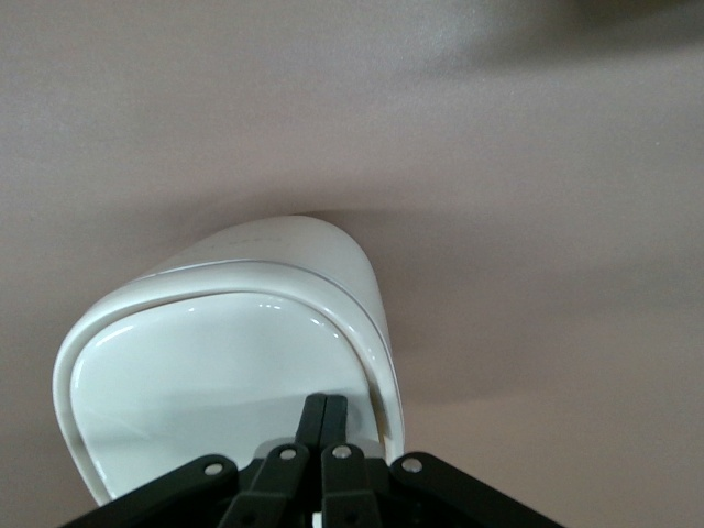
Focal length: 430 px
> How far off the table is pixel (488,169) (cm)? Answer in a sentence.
Relative to the table, the height of pixel (488,169) is 0.0 cm.
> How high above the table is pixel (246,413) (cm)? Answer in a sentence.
Pixel (246,413) is 13.6 cm above the table.
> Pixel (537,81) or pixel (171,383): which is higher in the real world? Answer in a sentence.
Of pixel (537,81) and pixel (171,383), pixel (171,383) is higher.
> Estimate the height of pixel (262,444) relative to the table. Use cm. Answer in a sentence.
Pixel (262,444) is 13.6 cm above the table.
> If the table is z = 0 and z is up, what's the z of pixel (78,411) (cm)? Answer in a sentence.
Measured up from the table, pixel (78,411) is at 13.5 cm.
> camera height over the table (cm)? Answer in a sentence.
The lens's height over the table is 26.7 cm.
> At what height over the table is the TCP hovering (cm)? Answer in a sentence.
The tool tip's height over the table is 13.7 cm.
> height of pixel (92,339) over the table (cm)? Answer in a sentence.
Pixel (92,339) is 13.5 cm above the table.
